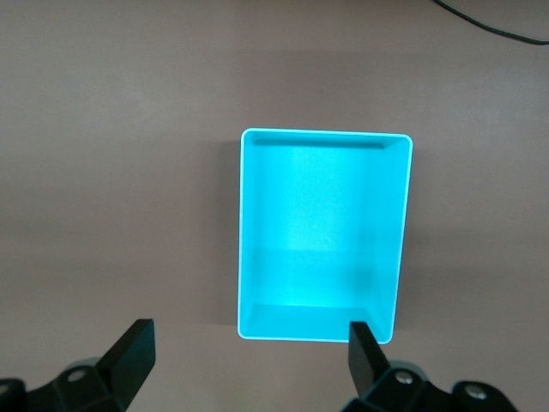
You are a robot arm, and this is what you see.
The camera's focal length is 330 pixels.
For alignment with the turquoise bin at pixel <324, 193>, the direction of travel is right.
As shown by the wrist cam, the gripper reaches the turquoise bin at pixel <324, 193> in aim by moving up.
